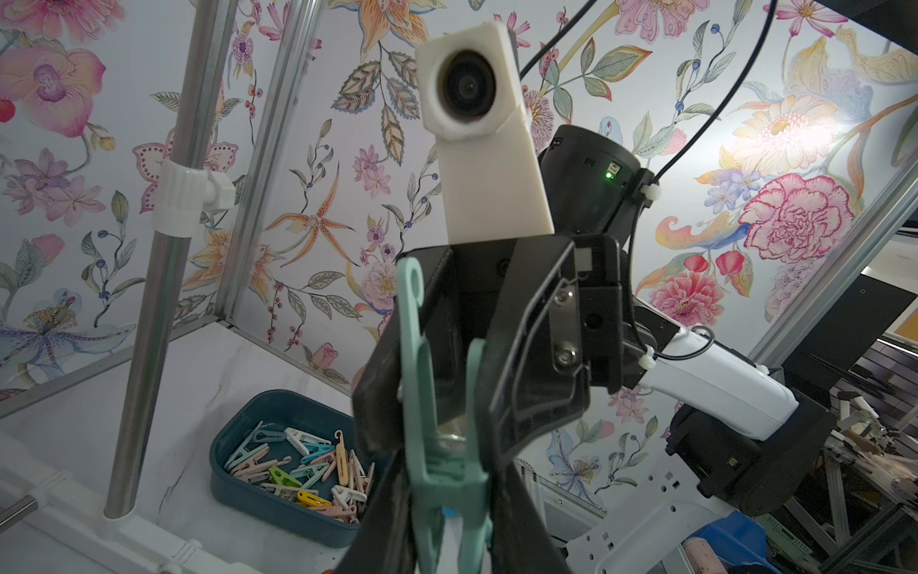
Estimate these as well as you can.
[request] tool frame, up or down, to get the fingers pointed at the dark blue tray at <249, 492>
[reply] down
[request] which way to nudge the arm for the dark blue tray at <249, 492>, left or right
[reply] left
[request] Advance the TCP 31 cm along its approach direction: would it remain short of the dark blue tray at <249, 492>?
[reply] no
